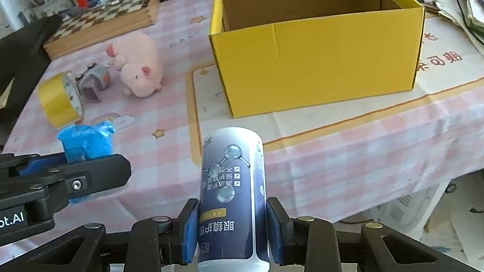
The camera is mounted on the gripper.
**Question:** Would the centre of the photo get closer to the wooden chessboard box at (136, 11) if the wooden chessboard box at (136, 11) were nudged slightly leftward?
**Answer:** no

**Question:** First claim: the pink plush toy is nearer the camera than the small bottle at (233, 260). Second claim: the small bottle at (233, 260) is nearer the camera than the pink plush toy. Which is false, the first claim or the second claim?
**Answer:** the first claim

**Question:** If I want to set a napkin beside the small bottle at (233, 260) on the side facing the pink plush toy, which side of the small bottle at (233, 260) is that in the image, left or right?
**Answer:** left

**Question:** After a 90-degree clockwise rotation of the image, is the pink plush toy positioned below or above the small bottle at (233, 260)?
**Answer:** above

**Question:** To centre the wooden chessboard box at (136, 11), which direction would be counterproductive to pan, left or right?
**Answer:** right

**Question:** In a Cartesian frame with y pointing up over the image, would subtracting the y of the pink plush toy from the y of the small bottle at (233, 260) give a negative or positive number?
**Answer:** negative

